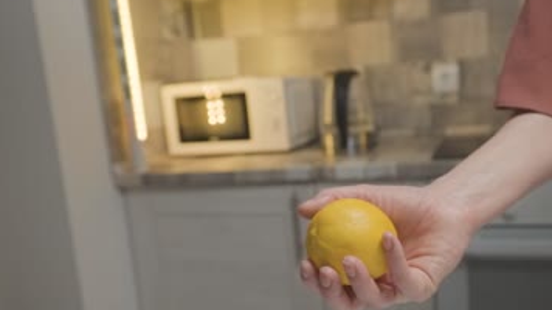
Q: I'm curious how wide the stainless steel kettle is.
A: I'd estimate 0.14 m.
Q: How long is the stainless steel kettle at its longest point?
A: It comes to about 0.23 m.
